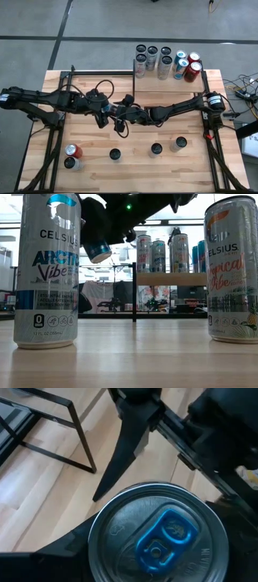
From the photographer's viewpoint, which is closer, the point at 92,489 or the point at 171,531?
the point at 171,531

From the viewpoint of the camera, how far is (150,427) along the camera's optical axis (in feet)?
0.432

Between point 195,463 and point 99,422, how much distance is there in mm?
352

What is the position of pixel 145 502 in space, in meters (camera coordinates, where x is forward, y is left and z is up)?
(0.074, -0.007, -0.007)

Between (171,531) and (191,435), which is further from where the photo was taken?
(191,435)

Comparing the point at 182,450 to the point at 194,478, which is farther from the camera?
the point at 194,478

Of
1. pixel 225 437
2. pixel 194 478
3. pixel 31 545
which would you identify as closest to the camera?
pixel 225 437

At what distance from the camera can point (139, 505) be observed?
0.242 ft

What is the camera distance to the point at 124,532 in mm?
72

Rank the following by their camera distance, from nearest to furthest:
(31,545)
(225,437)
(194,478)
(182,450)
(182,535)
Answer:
1. (182,535)
2. (225,437)
3. (182,450)
4. (31,545)
5. (194,478)

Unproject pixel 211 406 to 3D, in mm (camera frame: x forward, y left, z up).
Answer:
(109, -52, 50)

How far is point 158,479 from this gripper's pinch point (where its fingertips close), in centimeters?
27.1

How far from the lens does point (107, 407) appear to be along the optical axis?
0.462 meters

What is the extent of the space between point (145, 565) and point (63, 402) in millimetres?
222

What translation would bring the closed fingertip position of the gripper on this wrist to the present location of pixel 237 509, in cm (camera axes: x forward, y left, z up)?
(1.9, -6.9, 0.2)

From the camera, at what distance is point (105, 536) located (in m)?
0.073

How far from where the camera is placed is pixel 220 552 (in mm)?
68

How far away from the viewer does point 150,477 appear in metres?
0.375

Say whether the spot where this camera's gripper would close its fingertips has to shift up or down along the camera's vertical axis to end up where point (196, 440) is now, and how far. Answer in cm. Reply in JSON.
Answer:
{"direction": "up", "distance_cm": 5.4}

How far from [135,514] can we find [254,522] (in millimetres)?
99

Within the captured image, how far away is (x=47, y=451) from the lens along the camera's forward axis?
1.326 feet

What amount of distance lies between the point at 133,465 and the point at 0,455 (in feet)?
0.960

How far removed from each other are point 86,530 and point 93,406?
9.85 inches

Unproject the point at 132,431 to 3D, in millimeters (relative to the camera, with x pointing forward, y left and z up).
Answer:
(127, -3, 39)

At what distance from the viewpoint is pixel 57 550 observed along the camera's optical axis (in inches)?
2.32

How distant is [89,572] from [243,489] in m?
0.129

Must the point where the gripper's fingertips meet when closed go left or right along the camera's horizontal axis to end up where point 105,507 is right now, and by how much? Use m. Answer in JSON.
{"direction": "left", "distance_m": 0.023}
